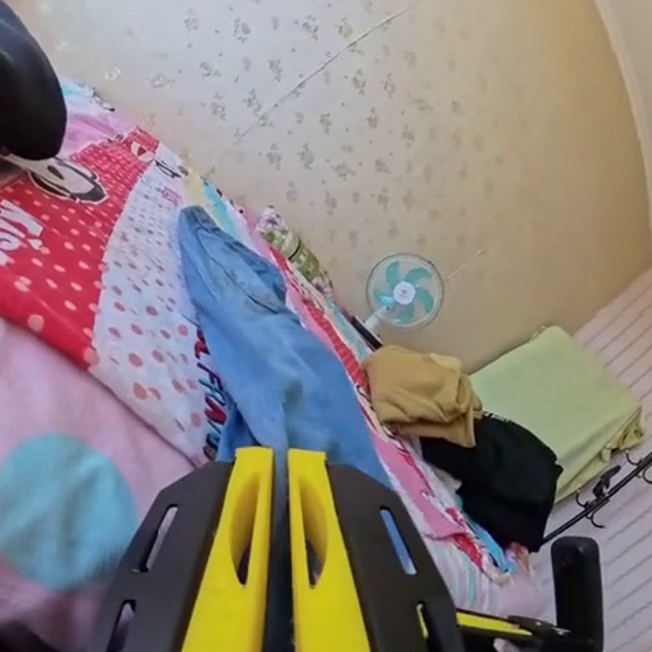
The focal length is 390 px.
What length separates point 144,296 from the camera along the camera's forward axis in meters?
0.332

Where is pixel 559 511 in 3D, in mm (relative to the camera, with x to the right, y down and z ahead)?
(1696, 1158, 2245)

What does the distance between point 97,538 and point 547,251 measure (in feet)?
9.713

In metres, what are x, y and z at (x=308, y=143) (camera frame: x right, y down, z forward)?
(-0.065, -0.895, 1.843)

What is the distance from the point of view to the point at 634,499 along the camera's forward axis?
198.7cm

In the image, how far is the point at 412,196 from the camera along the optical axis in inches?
83.44

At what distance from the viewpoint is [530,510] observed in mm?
922

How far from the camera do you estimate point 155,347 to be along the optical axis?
0.271 m

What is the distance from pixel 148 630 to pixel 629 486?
119.89 inches

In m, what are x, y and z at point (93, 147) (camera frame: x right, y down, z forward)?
(-0.469, -0.423, 0.728)

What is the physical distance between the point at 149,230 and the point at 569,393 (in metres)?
2.741

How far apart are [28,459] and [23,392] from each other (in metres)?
0.035

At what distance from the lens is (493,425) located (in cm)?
107.4

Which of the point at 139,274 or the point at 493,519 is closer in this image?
the point at 139,274

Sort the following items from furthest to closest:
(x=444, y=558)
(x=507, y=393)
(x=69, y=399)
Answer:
(x=507, y=393) → (x=444, y=558) → (x=69, y=399)

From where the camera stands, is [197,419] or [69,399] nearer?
[69,399]

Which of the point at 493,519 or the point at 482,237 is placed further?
the point at 482,237

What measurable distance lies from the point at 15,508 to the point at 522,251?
111.62 inches

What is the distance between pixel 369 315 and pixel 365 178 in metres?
0.735

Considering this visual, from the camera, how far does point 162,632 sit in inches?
2.00

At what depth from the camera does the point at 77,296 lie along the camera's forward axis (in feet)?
0.800

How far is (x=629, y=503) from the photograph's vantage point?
1995 millimetres

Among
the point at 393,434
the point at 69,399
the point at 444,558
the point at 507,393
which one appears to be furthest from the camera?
the point at 507,393
